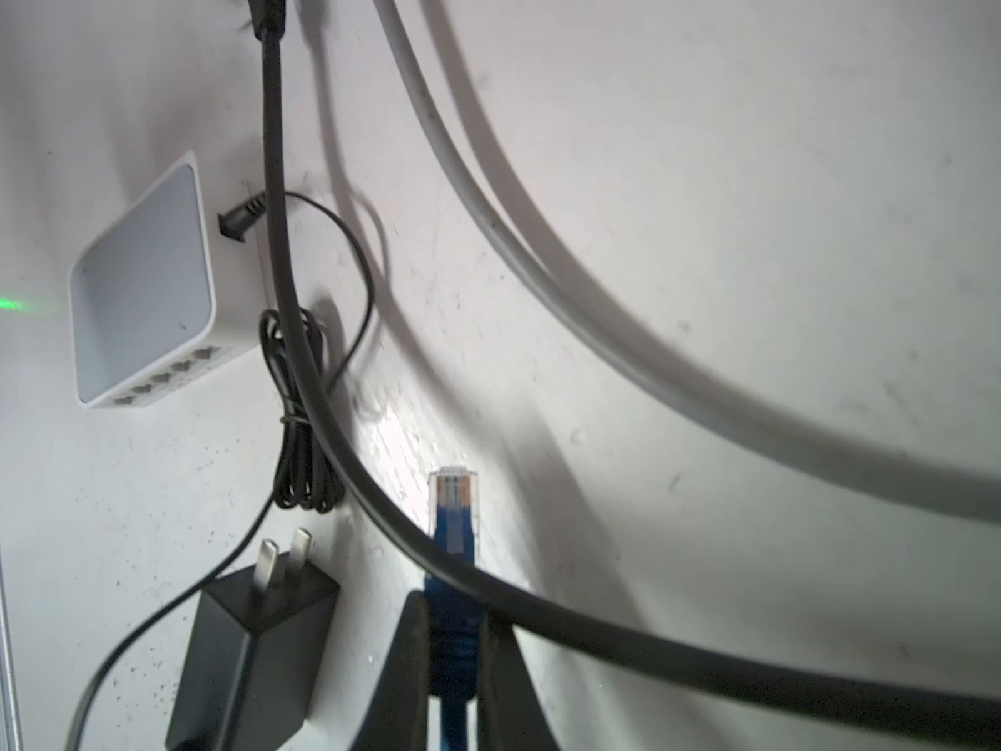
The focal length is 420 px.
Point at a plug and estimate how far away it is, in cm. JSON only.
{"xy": [265, 611], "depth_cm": 11.8}
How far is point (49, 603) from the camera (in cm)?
23.6
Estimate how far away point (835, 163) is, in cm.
8.7
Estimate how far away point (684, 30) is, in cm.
10.1
